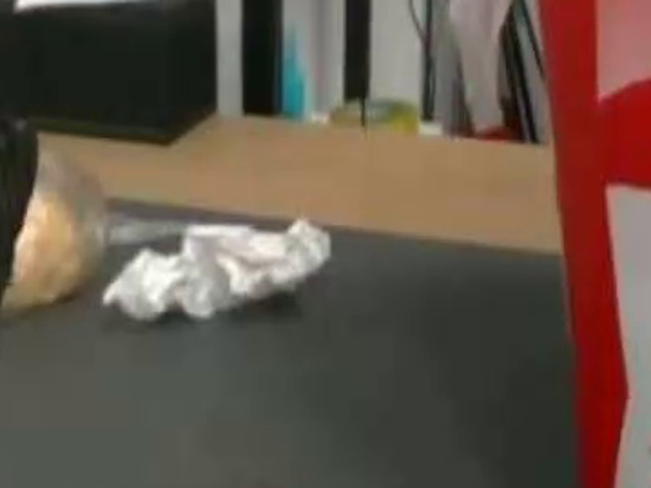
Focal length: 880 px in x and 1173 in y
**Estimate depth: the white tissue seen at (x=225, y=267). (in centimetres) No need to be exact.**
51

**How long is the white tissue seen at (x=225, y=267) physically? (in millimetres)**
119

